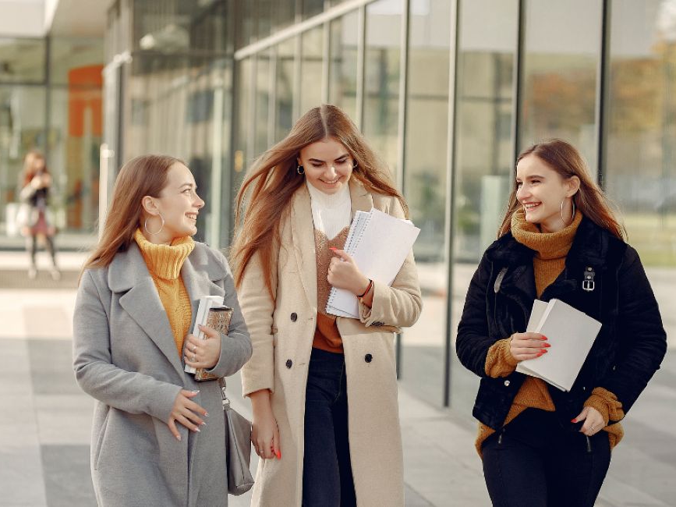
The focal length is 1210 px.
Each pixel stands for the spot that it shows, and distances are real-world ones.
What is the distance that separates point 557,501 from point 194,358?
1.13 meters

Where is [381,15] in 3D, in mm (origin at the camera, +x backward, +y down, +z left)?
(-10896, -2147, -394)

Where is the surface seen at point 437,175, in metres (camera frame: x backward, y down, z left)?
(-9.68, -0.62, -0.79)

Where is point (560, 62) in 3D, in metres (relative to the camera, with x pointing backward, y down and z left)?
(-7.40, -1.17, -1.37)

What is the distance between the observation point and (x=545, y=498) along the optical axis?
3.46 metres

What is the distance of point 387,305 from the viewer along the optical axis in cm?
373

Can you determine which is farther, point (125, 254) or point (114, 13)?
point (114, 13)

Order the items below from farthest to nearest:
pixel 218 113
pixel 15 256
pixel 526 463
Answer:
pixel 15 256 → pixel 218 113 → pixel 526 463

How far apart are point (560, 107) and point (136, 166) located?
4.29m

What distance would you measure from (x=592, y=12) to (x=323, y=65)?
245 inches

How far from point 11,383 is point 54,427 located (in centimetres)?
194

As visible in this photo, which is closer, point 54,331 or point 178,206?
point 178,206

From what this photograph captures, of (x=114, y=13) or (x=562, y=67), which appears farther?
(x=114, y=13)

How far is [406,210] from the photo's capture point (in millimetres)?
4057

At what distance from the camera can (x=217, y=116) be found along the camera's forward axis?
18.7m

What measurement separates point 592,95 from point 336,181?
11.4 ft

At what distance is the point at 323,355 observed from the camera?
3.77m

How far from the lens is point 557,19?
7.54m

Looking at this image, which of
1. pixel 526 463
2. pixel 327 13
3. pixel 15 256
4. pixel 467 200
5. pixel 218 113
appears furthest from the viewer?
pixel 15 256

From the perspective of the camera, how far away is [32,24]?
1078 inches

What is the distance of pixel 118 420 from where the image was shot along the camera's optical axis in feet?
11.5

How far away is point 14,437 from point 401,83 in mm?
4520

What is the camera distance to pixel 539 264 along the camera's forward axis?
359 cm
